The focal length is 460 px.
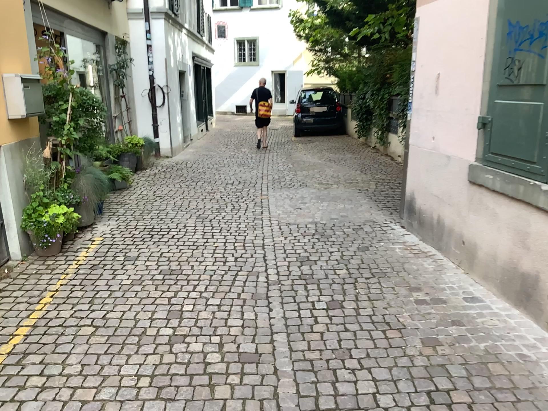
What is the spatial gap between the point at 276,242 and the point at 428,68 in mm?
2165

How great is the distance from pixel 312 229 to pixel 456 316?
216cm

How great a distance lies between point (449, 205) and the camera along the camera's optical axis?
3863 millimetres

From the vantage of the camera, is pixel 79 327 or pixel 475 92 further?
pixel 475 92

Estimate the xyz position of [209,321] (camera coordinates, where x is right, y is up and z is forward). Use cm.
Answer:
(-39, -75, 296)

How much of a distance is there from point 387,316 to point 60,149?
11.1 ft

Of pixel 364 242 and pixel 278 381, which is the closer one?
pixel 278 381

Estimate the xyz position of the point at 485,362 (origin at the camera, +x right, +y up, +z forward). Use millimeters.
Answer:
(1177, -848, 2477)

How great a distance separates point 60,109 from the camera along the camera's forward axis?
14.7ft

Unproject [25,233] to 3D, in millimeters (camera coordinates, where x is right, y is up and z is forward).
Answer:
(-2142, -243, 4004)

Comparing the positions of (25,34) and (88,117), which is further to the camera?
(88,117)

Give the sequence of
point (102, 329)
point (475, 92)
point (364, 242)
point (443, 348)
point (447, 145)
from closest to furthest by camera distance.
1. point (443, 348)
2. point (102, 329)
3. point (475, 92)
4. point (447, 145)
5. point (364, 242)

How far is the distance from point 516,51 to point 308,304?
7.01ft

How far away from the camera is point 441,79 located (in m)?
3.95

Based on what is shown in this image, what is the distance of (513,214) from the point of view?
301 cm

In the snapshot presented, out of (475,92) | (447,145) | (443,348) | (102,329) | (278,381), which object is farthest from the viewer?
(447,145)

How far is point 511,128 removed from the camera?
9.82ft

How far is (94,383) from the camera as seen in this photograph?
91.4 inches

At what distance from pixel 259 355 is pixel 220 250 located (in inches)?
69.4

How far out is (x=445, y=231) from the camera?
3963mm

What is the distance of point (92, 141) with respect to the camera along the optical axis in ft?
15.4

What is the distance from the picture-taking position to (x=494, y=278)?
3.24 metres

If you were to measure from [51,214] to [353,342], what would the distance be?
110 inches
